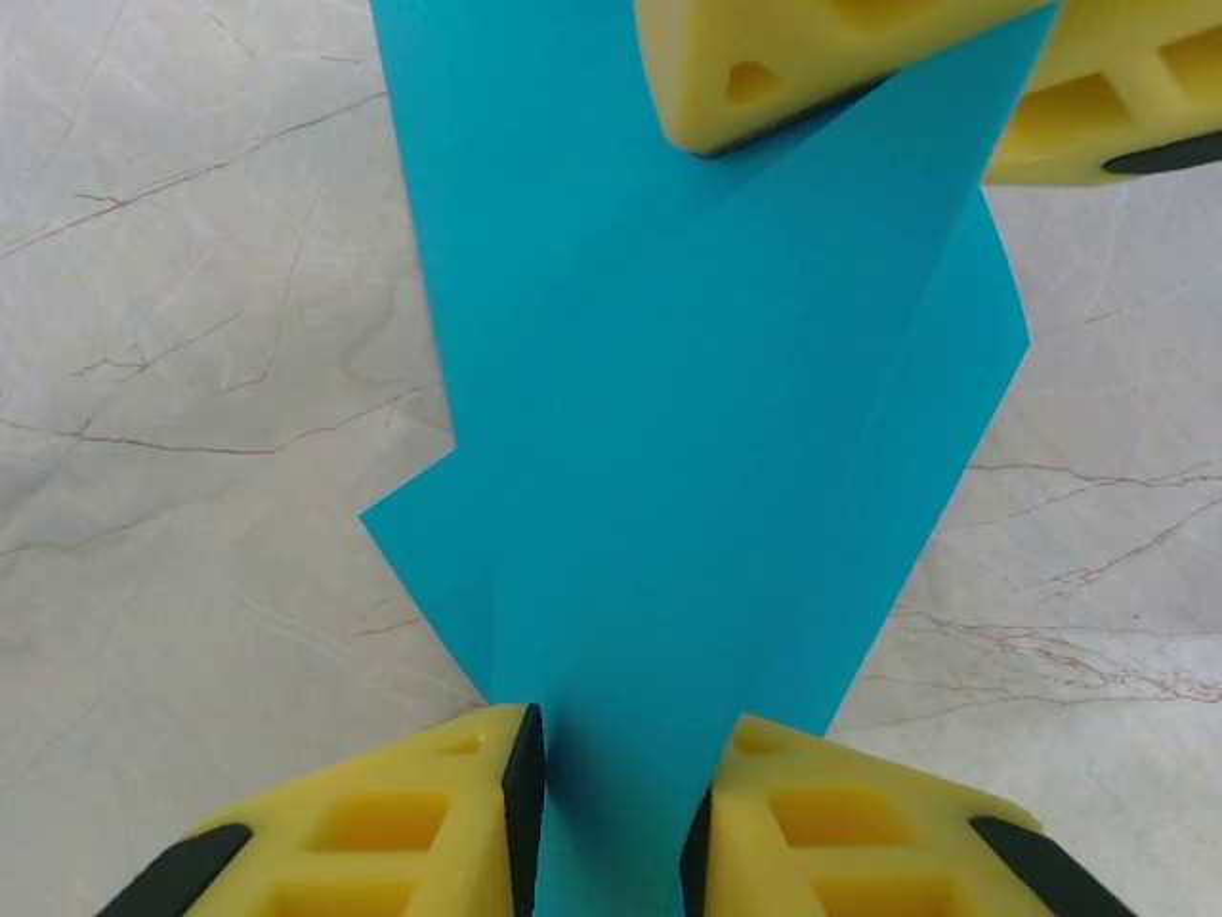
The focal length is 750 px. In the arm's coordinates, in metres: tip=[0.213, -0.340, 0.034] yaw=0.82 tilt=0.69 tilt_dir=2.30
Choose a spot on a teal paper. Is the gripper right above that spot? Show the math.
Teal paper: at (600, 253)
Going straight down, the gripper lands at: (606, 744)
Offset right in the image ≈ 0.000 m
Offset up in the image ≈ 0.071 m
Image right, in the arm's axes = (cos(yaw), sin(yaw)) = (cos(0.82), sin(0.82)) = (0.682, 0.731)
Image up, in the arm's axes = (-sin(yaw), cos(yaw)) = (-0.731, 0.682)
Move = offset right · image right + offset up · image up = 0.000 · (0.682, 0.731) + 0.071 · (-0.731, 0.682) = (-0.052, 0.048) m
Target = tip + move = (0.213, -0.340) + (-0.052, 0.048) = (0.161, -0.292) m
Length of the move = √((-0.052)² + 0.048²) = 0.071 m
Lined up (within 0.02 m)? 0.071 ≥ 0.02, so no
